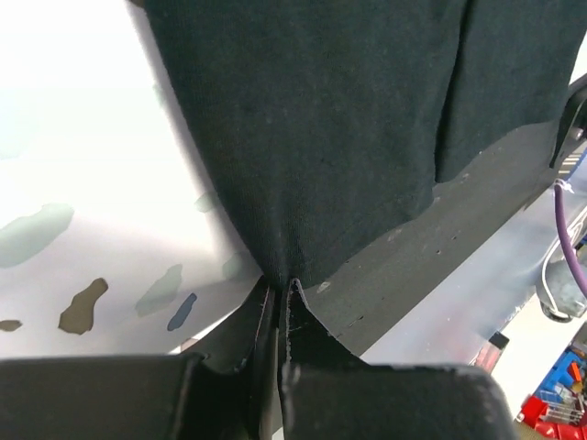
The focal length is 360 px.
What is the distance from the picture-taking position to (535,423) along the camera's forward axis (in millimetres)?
2031

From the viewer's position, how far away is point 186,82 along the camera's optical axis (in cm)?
8.7

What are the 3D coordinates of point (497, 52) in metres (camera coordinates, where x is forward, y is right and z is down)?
(0.168, 0.094, -0.081)

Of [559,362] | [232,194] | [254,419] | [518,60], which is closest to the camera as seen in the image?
[254,419]

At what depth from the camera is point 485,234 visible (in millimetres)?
308

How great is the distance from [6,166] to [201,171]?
0.045 metres

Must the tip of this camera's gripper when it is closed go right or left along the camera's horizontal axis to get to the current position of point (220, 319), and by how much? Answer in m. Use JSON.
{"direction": "left", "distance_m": 0.023}

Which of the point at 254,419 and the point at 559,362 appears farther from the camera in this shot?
the point at 559,362

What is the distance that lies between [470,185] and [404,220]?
84mm

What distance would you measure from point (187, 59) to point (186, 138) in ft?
0.068

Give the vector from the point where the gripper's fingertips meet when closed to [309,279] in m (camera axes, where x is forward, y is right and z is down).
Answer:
(0.004, 0.012, -0.001)

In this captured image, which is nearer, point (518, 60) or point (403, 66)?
point (403, 66)

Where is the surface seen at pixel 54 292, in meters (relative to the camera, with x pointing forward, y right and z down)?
(0.093, -0.064, 0.018)

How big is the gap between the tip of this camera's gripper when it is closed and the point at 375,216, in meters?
0.054

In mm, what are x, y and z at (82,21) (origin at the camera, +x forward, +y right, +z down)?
(70, -43, -40)

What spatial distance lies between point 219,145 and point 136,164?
0.023 metres

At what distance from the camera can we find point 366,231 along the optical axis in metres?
0.164

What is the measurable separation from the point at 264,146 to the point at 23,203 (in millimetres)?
62

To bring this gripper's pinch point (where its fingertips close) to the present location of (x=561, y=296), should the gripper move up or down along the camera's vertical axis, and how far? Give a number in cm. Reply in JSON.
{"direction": "down", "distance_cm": 10.9}

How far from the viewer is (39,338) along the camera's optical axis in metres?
0.096

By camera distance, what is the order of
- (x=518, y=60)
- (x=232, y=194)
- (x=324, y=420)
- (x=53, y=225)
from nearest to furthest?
(x=324, y=420), (x=53, y=225), (x=232, y=194), (x=518, y=60)

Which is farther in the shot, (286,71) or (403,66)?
(403,66)

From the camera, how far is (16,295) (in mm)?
87

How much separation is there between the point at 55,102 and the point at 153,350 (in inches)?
3.48

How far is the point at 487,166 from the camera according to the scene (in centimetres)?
24.1

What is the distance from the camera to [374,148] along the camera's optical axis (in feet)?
0.472

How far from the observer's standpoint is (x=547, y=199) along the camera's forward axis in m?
0.400
